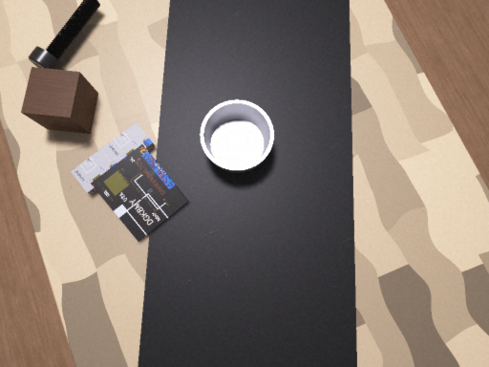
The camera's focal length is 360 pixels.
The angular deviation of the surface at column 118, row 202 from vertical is 81°.
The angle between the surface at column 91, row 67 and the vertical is 90°.
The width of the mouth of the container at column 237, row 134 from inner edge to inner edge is 8.0 cm.
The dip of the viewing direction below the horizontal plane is 79°.
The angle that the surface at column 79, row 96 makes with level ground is 89°.
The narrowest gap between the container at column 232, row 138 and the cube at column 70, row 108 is 14.9 cm.
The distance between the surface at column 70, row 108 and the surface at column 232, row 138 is 19.6 cm.
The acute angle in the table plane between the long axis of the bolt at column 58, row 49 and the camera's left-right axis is 59°.
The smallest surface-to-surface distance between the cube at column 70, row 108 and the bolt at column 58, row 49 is 1.1 cm.
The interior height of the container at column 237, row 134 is 3.9 cm.
